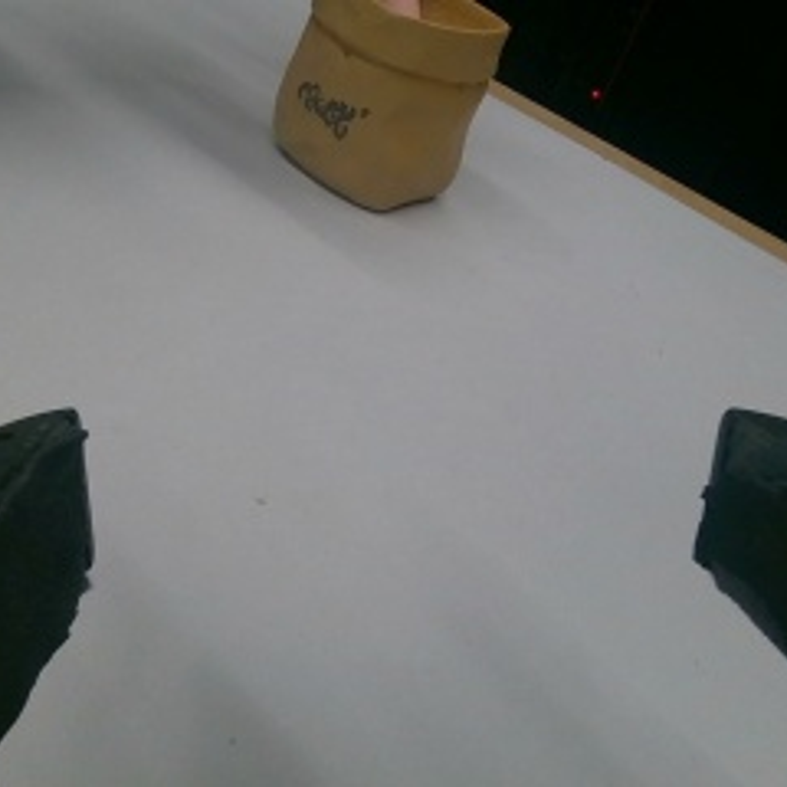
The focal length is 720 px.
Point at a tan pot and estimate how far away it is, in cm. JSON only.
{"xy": [388, 73], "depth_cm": 26.7}
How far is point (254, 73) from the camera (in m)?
0.391
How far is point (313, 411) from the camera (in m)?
0.204
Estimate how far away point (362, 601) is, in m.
0.162
